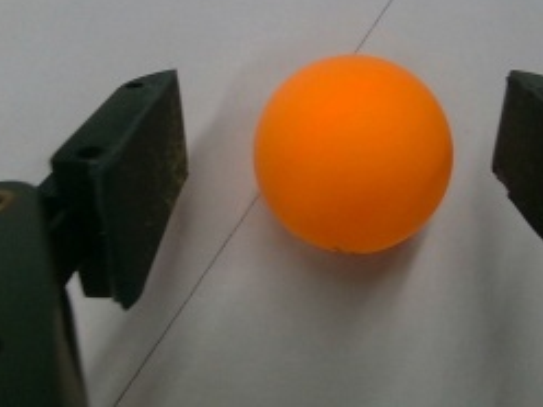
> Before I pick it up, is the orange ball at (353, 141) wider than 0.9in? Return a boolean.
True
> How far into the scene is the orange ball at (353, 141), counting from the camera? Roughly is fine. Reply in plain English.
Around 3in.
